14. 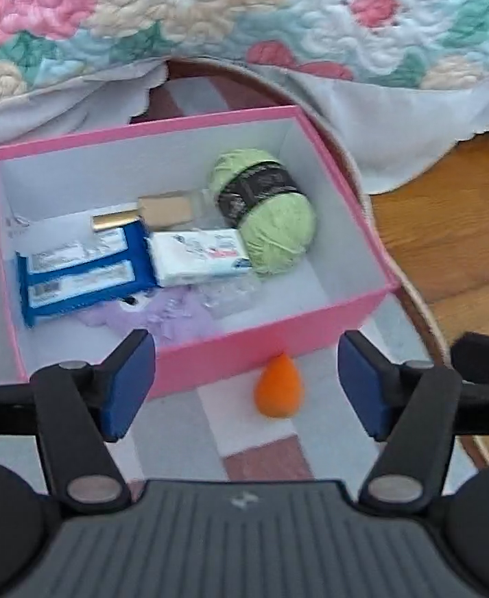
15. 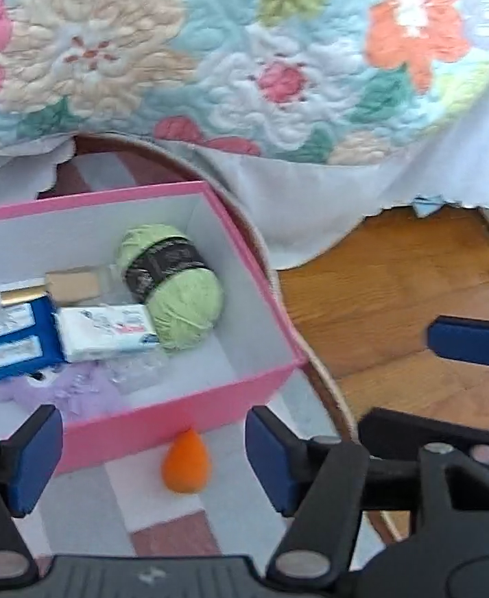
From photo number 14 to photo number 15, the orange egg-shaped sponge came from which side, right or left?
right
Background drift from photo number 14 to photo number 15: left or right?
left
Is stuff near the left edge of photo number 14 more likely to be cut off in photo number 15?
yes
